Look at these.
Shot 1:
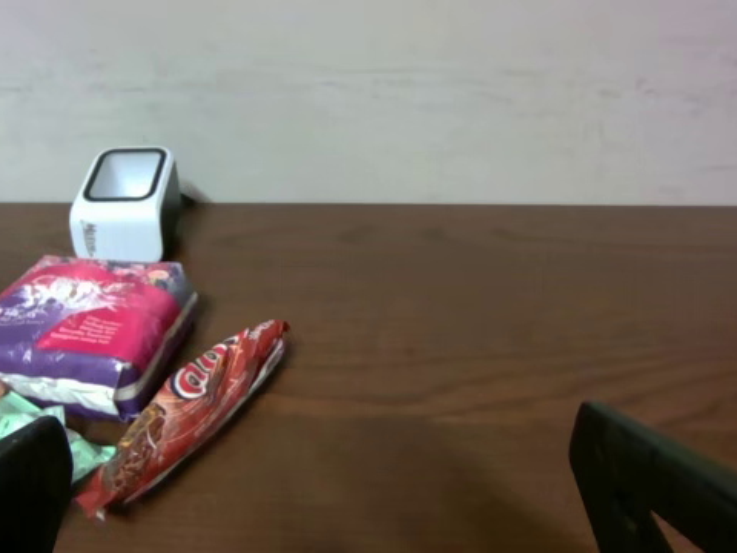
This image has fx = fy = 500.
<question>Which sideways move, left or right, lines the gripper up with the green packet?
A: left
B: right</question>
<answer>A</answer>
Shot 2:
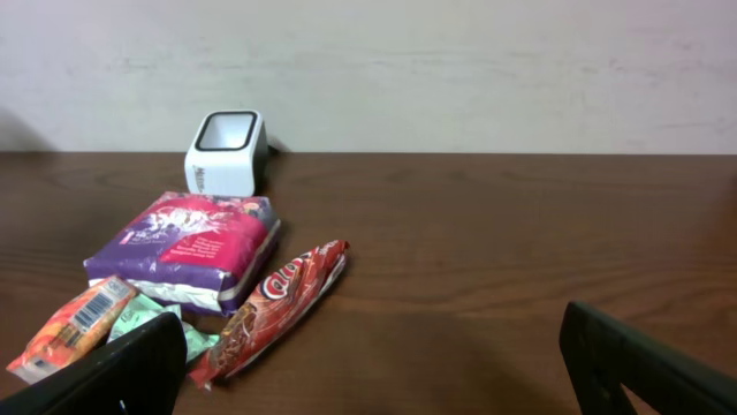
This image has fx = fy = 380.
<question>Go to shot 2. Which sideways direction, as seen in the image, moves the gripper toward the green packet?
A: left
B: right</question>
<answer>A</answer>
